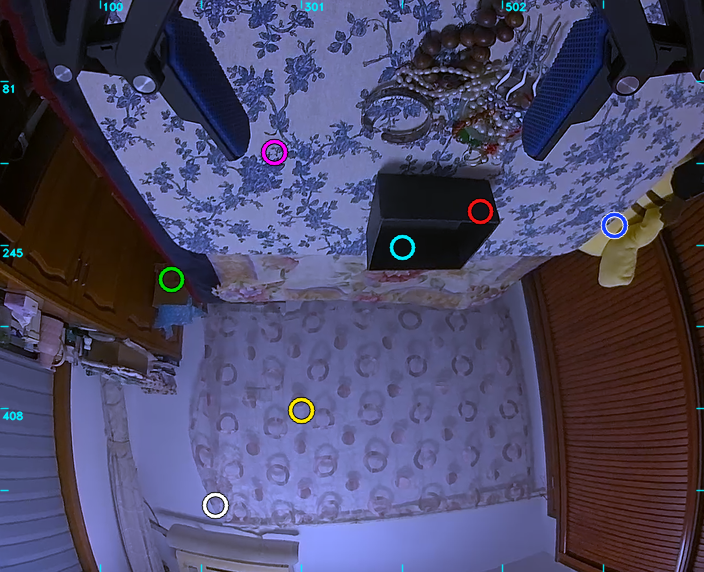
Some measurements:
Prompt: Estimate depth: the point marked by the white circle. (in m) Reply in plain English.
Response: It's 1.780 m away.

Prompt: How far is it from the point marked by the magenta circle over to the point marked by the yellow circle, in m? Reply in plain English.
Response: 2.018 m or so.

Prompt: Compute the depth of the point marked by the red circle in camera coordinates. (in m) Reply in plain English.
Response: The depth is 0.323 m.

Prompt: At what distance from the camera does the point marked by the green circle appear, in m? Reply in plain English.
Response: Roughly 1.753 m from the viewpoint.

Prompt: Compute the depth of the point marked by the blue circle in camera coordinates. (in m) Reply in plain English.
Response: Somewhere near 0.587 m.

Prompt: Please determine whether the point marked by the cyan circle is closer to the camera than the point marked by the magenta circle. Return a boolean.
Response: False

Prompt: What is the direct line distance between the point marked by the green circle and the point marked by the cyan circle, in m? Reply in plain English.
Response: Around 1.726 m, point to point.

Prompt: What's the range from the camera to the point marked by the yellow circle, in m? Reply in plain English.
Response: About 2.069 m.

